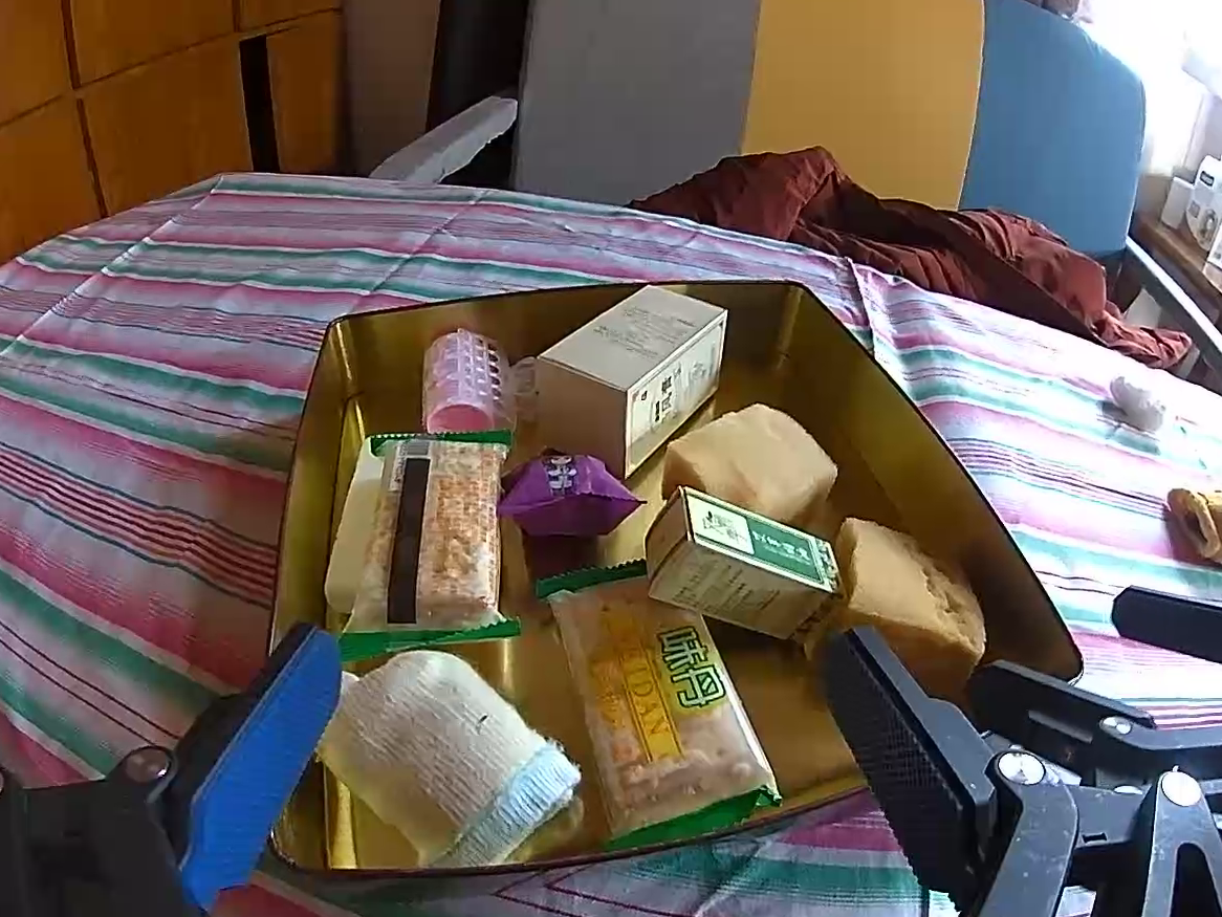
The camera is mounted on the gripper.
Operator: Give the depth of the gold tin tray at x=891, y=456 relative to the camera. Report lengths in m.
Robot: 0.300m
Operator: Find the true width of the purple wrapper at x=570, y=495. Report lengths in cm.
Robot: 3.3cm
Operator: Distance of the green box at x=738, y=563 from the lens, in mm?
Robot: 211mm
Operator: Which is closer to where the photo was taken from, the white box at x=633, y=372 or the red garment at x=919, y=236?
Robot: The white box
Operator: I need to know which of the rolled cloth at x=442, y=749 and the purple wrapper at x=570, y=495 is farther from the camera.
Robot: The purple wrapper
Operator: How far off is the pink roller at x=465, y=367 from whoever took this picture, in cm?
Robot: 32.0cm
